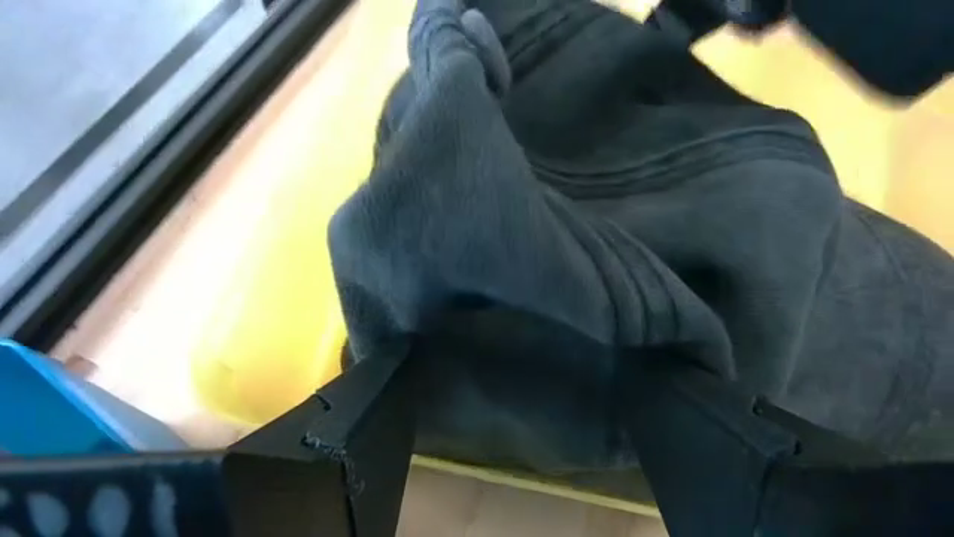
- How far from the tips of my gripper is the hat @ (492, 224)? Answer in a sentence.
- The separation between the fingertips and the hat @ (492, 224) measures 3.8 cm.
